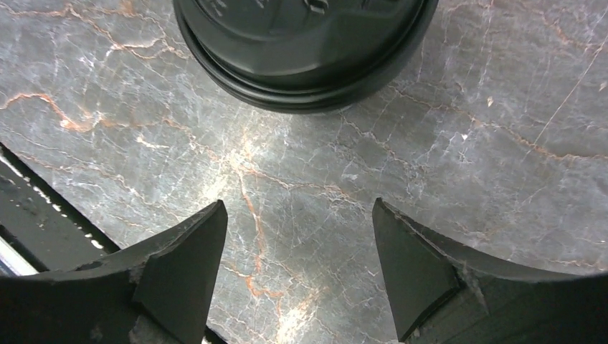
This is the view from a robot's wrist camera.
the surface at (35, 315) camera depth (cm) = 4.8
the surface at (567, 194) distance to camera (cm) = 17.2
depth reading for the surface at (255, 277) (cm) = 19.9
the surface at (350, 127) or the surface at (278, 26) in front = surface at (278, 26)
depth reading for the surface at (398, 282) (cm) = 11.2
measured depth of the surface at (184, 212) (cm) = 20.6
